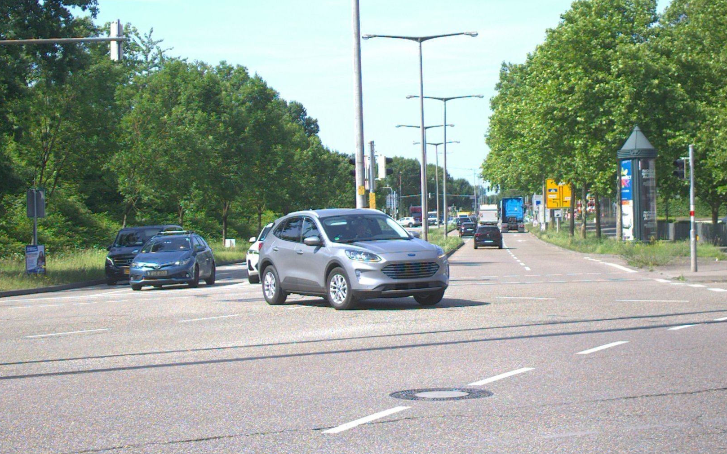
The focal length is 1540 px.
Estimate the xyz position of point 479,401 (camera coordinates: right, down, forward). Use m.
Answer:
(0.96, 1.43, 12.74)

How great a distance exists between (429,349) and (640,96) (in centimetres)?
5392

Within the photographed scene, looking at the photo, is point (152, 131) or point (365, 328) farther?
point (152, 131)

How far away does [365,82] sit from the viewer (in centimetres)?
3454

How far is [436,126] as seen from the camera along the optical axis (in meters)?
70.2

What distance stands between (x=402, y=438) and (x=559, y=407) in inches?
75.9

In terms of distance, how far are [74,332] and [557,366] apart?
30.3 feet

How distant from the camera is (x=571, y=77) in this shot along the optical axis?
72.8m

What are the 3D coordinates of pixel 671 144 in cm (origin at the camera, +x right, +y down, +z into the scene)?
(1421, -377, 7127)

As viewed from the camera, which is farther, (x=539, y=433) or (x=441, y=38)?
(x=441, y=38)

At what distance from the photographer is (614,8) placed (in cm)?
7306

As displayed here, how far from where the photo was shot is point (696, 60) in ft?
234

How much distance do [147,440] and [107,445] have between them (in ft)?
0.91

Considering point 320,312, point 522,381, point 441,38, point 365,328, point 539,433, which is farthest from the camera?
point 441,38

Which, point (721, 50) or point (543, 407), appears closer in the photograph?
point (543, 407)

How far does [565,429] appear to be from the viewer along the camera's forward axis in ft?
35.9

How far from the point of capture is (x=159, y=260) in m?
40.5

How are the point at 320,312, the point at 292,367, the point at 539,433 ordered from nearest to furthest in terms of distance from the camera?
the point at 539,433
the point at 292,367
the point at 320,312

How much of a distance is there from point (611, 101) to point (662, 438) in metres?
62.6

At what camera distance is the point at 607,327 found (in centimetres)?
1997

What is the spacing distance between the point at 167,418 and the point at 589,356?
572cm

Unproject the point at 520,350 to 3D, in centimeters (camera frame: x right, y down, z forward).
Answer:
(174, 136, 1705)

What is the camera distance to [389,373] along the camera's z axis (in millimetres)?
14971
